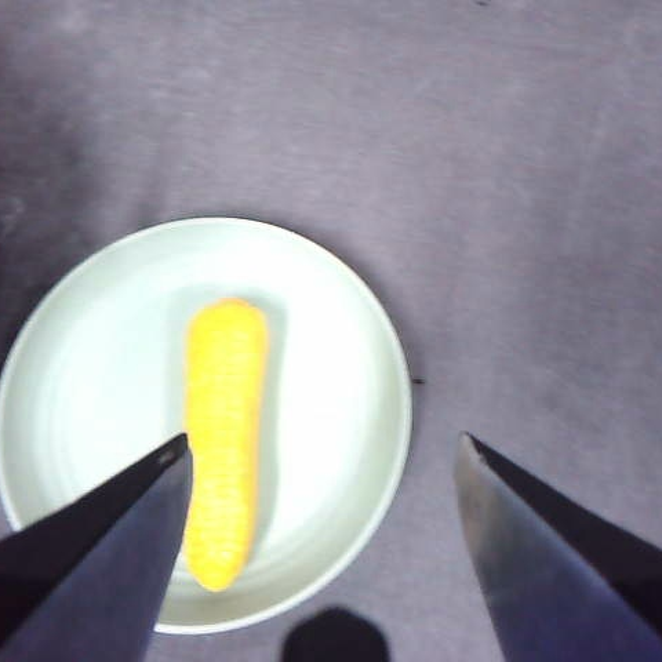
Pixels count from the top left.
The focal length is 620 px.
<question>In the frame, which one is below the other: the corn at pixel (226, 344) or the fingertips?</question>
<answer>the fingertips</answer>
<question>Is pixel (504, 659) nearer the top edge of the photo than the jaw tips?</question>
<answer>no</answer>
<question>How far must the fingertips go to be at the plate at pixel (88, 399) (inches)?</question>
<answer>9.1 in</answer>
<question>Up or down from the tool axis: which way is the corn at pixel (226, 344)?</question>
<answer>down</answer>
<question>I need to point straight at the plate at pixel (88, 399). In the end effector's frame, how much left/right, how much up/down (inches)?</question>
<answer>4.9 in to the left, 3.2 in down</answer>
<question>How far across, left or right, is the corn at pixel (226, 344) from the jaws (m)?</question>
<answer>0.047 m to the left</answer>
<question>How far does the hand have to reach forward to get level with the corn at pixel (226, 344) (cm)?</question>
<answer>15.9 cm</answer>
